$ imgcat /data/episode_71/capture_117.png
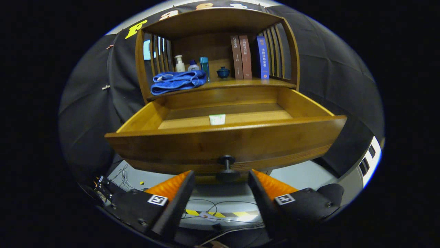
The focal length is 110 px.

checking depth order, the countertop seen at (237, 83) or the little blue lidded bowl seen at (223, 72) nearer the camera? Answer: the countertop
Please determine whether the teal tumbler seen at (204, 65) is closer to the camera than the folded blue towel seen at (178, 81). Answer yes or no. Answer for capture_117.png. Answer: no
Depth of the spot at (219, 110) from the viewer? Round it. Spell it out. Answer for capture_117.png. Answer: forty-three centimetres
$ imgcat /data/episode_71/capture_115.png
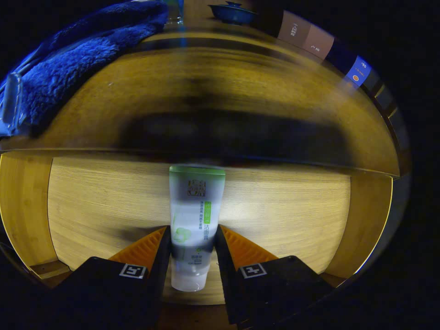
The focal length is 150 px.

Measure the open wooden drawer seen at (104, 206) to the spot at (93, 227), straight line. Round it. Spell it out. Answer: four centimetres
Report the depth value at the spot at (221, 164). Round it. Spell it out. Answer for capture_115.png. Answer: sixteen centimetres
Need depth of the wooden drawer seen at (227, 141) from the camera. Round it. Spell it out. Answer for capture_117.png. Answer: fourteen centimetres
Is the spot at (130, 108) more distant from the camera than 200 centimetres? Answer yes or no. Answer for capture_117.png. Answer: no
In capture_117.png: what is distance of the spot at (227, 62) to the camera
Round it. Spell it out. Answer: fifty-six centimetres
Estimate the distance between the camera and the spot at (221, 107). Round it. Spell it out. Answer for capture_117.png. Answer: forty-five centimetres
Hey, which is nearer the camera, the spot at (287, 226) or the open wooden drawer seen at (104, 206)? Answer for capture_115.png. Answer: the open wooden drawer seen at (104, 206)
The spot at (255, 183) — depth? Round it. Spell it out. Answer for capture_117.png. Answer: eleven centimetres
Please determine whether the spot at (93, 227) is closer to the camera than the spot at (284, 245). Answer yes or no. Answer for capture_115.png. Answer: yes
